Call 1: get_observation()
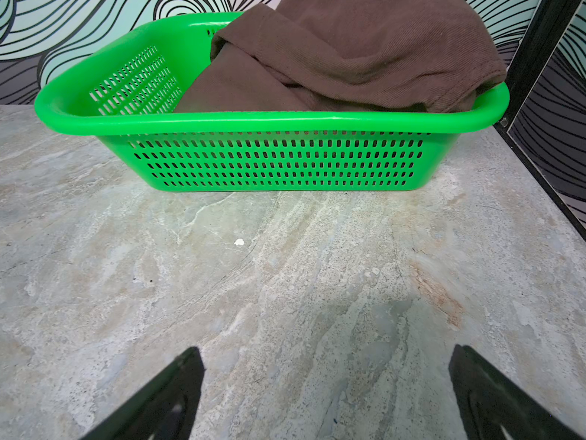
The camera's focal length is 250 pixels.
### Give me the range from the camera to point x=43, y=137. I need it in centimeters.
It's roughly 37.9 centimeters from the lens.

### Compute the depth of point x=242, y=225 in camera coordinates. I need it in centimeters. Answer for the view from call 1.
24.8 centimeters from the camera.

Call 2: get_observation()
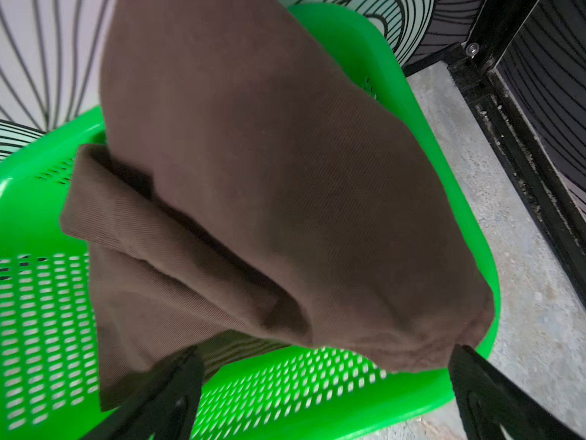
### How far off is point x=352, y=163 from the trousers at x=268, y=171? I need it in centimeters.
The distance is about 4.0 centimeters.

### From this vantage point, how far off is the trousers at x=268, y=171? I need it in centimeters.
Looks like 12.2 centimeters.

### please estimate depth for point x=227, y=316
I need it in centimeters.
The depth is 17.6 centimeters.

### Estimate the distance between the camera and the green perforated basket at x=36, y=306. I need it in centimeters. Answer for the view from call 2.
It's roughly 26.0 centimeters from the lens.

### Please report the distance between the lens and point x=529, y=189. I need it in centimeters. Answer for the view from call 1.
23.6 centimeters, roughly.

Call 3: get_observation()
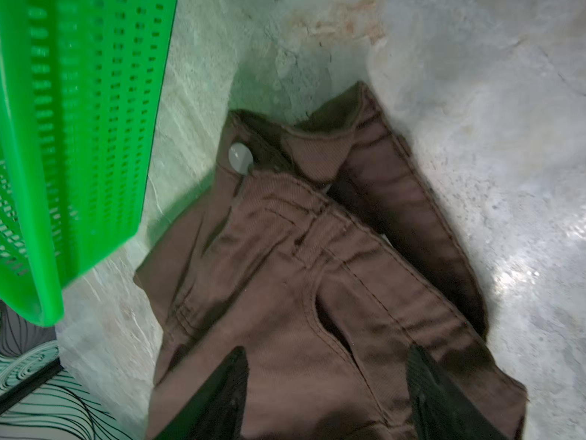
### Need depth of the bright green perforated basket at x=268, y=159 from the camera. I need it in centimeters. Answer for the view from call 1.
Its depth is about 21.6 centimeters.

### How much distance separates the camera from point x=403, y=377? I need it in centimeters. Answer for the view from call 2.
13.7 centimeters or so.

